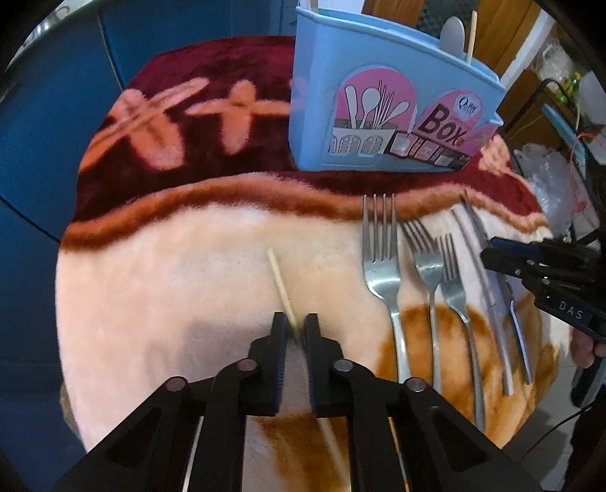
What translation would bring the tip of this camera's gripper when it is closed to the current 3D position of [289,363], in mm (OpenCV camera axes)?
(-4, 22, -14)

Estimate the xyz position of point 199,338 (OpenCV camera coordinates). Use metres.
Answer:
(-0.054, 0.043, 0.115)

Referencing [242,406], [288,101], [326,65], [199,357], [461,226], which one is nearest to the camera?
[242,406]

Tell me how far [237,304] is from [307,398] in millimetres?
65

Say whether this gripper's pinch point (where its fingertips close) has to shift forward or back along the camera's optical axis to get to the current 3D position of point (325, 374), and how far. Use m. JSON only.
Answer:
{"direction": "back", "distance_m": 0.052}

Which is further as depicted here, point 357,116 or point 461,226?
point 461,226

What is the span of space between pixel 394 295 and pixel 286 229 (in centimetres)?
7.8

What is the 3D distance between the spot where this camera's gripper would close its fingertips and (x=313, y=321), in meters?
0.021

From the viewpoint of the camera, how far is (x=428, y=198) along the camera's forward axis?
0.163m

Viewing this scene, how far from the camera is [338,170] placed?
16.3cm

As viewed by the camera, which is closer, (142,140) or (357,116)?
(357,116)

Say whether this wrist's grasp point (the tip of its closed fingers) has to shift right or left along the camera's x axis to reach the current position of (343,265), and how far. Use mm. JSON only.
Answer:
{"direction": "right", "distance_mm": 27}

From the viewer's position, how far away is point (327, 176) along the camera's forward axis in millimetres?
158

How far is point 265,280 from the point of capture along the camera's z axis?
0.422 feet

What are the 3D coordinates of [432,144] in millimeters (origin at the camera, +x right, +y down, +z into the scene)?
(103, -88, 142)

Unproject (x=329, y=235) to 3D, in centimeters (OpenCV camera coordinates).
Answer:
(1.9, -1.4, 14.1)

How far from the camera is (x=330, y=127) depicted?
0.125m

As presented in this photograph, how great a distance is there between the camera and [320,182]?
0.155 meters

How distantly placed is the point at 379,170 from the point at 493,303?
0.484 ft

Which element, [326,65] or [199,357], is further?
[199,357]

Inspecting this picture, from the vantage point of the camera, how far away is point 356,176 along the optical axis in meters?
0.162

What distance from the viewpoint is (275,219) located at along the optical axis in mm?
141

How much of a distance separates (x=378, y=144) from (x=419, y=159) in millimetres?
46

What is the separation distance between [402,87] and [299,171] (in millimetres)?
94

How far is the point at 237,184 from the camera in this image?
147mm

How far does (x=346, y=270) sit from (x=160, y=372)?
0.126 meters

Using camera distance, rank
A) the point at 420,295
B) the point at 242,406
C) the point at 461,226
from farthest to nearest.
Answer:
the point at 461,226, the point at 420,295, the point at 242,406
